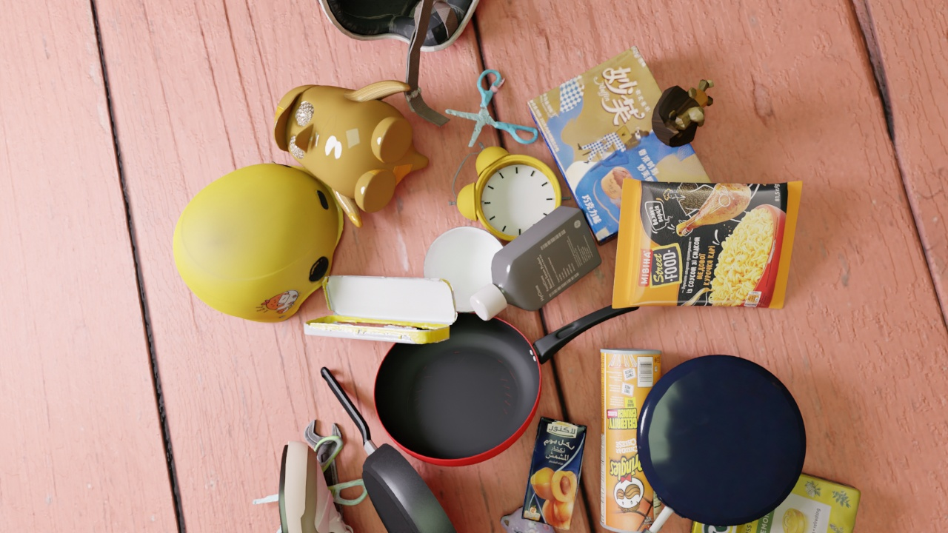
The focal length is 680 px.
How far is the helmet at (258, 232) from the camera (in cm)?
91.8
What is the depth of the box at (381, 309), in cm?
87.9
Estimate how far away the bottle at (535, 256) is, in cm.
84.4
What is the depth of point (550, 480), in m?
0.837
